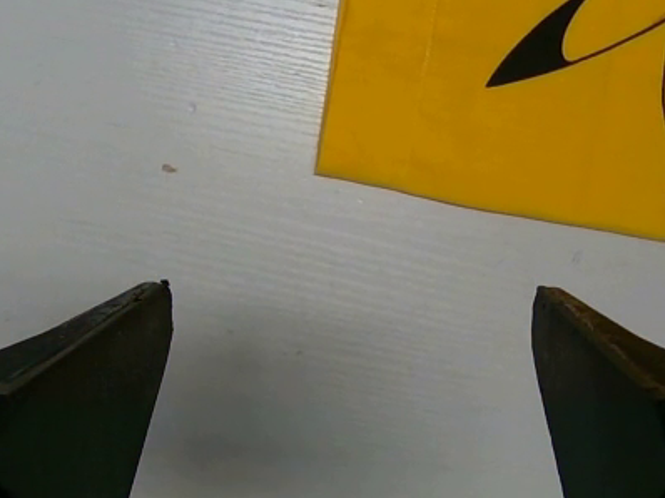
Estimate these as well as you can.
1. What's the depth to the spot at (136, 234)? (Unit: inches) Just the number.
12
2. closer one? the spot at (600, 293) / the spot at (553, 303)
spot at (553, 303)
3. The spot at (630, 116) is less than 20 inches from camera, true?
Yes
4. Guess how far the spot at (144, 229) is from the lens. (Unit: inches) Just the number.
12
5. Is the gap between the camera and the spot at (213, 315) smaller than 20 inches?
Yes
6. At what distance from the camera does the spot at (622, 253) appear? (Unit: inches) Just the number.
13
